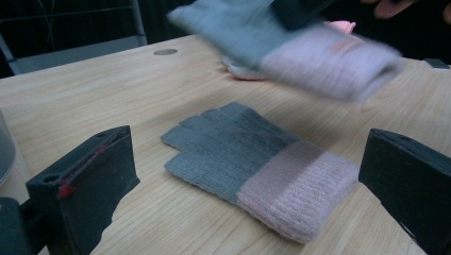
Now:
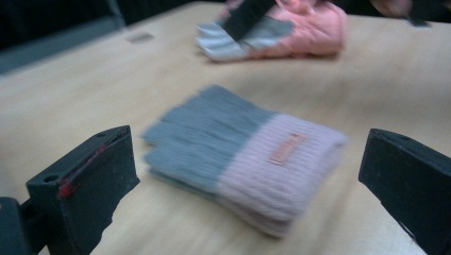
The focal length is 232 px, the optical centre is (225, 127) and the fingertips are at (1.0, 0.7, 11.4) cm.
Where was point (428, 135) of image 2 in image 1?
out of view
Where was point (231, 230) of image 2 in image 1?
[250, 232]
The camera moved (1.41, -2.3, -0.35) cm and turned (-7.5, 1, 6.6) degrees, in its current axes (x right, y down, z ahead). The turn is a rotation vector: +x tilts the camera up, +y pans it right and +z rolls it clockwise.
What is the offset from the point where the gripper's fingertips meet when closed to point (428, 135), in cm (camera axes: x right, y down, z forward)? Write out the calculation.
Same point in image 1: out of view, so can't triangulate
Depth by eye ≈ 18.8 cm
Right of the camera ≈ 16.6 cm
Down from the camera ≈ 0.6 cm
Offset = (right, down, depth) − fingertips = (16.6, 0.6, 18.8) − (1.0, 0.7, 11.4) = (15.6, -0.1, 7.4) cm
Is that point where the fingertips would close? no
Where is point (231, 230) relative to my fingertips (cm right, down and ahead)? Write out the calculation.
Same point in image 1: (250, 232)
Lens distortion: small
With the camera's turn undone = (250, 232) rotated by (7.5, -1, -6.6) degrees = (254, 194)
Disparity in y = 194 − 230 = -36 px
Pixels from centre = 194 − 127 = 67 px
Depth = (focal length × move down − pixels from centre × move ahead) ÷ disparity = (232 × (-2.3) − 67 × (-0.35)) ÷ (-36) = (-533.6 − (-23.45)) ÷ (-36) = -510.15 ÷ (-36) = 14.2 cm
Right of the camera = (x − centre x) × depth ÷ focal length = (231 − 225) × 14.2 ÷ 232 = 0.4 cm
Down from the camera = (y − centre y) × depth ÷ focal length = (230 − 127) × 14.2 ÷ 232 = 6.3 cm
Offset = (right, down, depth) − fingertips = (0.4, 6.3, 14.2) − (1.0, 0.7, 11.4) = (-0.6, 5.6, 2.8) cm
Is that point where the fingertips would close? no
